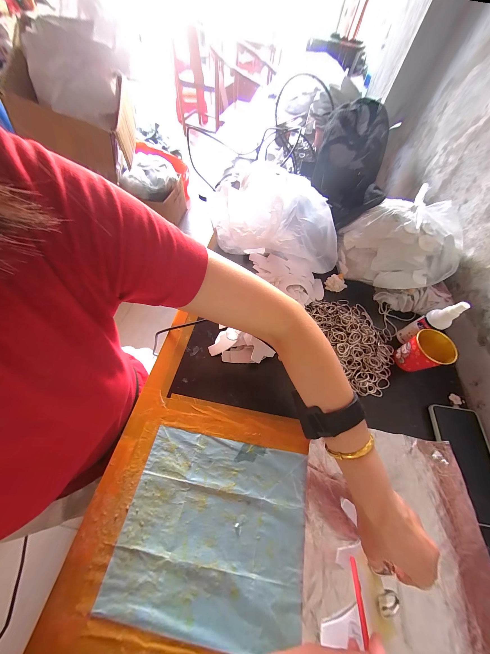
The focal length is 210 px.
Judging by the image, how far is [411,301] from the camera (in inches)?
17.97

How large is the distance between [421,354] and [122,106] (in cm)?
174.4

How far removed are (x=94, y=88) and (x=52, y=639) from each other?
1.584 m

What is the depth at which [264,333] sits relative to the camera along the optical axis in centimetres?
24.6

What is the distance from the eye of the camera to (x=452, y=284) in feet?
1.590

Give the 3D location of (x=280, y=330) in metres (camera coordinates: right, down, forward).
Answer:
(0.042, 0.004, 0.241)

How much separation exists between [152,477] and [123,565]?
0.092m

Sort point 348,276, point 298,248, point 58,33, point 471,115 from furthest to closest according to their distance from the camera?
point 58,33 → point 471,115 → point 348,276 → point 298,248

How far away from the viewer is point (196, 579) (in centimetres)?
25.9

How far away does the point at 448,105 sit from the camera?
645 mm

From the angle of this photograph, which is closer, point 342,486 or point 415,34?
point 342,486

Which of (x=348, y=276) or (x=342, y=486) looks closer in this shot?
(x=342, y=486)

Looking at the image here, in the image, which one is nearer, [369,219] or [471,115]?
[369,219]

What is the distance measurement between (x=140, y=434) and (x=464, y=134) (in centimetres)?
104.9

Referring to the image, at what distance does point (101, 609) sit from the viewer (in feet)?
0.791

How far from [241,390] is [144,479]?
9.53 inches

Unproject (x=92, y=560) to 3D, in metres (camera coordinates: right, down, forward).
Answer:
(-0.191, 0.294, 0.259)

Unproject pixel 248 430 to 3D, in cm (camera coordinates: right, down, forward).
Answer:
(0.6, 17.2, 34.3)

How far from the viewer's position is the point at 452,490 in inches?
12.26

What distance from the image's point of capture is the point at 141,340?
2.696 feet

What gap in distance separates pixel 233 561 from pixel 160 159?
1.812 meters

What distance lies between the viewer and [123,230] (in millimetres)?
152

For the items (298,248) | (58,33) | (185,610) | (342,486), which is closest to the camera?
(185,610)
